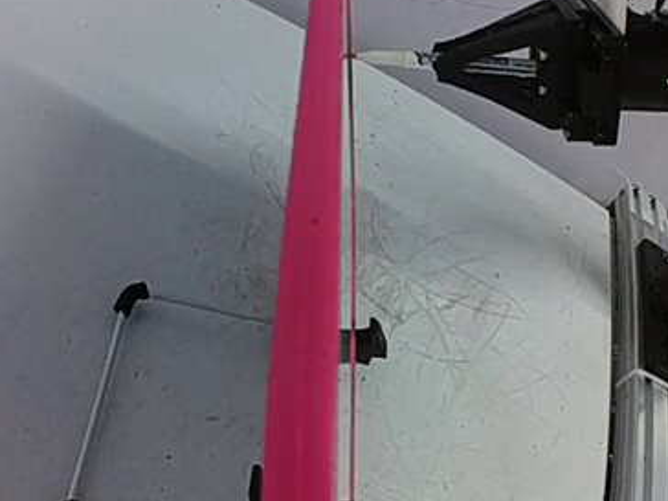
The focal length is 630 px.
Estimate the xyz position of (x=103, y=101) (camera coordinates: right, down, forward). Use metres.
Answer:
(-0.191, -0.123, 0.485)

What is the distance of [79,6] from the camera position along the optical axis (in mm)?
563

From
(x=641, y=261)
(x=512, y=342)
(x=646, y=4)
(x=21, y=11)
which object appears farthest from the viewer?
(x=641, y=261)

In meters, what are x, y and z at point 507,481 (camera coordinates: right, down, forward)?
(0.117, 0.157, 0.393)

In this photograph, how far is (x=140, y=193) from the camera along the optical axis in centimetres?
43.5

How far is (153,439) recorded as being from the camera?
1.060ft

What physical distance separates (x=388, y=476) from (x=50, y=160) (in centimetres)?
31.9

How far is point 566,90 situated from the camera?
32.9 cm

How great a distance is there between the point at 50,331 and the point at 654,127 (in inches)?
25.96

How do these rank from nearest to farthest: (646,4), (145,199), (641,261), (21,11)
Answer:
(646,4), (145,199), (21,11), (641,261)

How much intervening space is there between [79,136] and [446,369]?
0.33 metres

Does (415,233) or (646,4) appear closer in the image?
(646,4)

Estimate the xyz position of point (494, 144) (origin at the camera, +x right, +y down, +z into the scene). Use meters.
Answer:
(0.183, -0.120, 0.688)

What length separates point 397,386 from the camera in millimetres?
414

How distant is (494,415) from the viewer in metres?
0.43

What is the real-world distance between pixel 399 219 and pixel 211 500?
29.6cm

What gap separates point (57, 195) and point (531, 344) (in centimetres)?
38.2

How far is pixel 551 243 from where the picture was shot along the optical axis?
60.2cm

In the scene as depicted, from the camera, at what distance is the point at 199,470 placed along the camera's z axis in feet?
1.05

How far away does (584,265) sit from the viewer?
60.0 centimetres

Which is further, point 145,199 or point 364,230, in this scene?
point 364,230

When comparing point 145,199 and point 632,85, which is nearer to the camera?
point 632,85

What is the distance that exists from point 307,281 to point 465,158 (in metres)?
0.60
